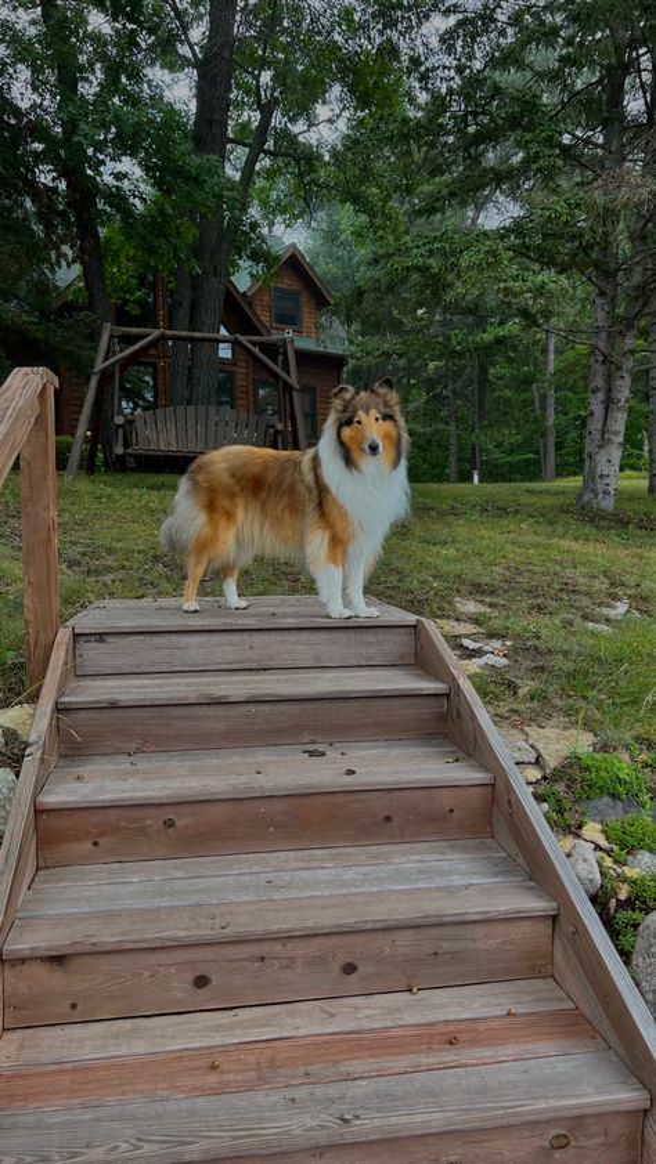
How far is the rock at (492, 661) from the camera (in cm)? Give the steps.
Edge pixels: (471, 660), (508, 661)
Physical span ≈ 19.0 cm
Apparent span = √((508 − 471)² + (661 − 660)²) = 37 px
Focal length ≈ 700 px
Distance from the camera = focal length × physical span ÷ apparent span = 700 × 19.0 ÷ 37 = 359.5 cm
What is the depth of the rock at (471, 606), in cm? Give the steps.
Edge pixels: (455, 607), (492, 610)
Physical span ≈ 24.0 cm
Apparent span = √((492 − 455)² + (610 − 607)²) = 37 px
Distance from the camera = focal length × physical span ÷ apparent span = 700 × 24.0 ÷ 37 = 454.1 cm
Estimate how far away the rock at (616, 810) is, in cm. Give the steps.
Edge pixels: (583, 815), (634, 802)
Physical span ≈ 20.0 cm
Apparent span = √((634 − 583)² + (815 − 802)²) = 53 px
Distance from the camera = focal length × physical span ÷ apparent span = 700 × 20.0 ÷ 53 = 264.2 cm
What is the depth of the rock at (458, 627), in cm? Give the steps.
Edge pixels: (438, 629), (483, 629)
Physical span ≈ 25.7 cm
Apparent span = 483 − 438 = 45 px
Distance from the camera = focal length × physical span ÷ apparent span = 700 × 25.7 ÷ 45 = 399.8 cm
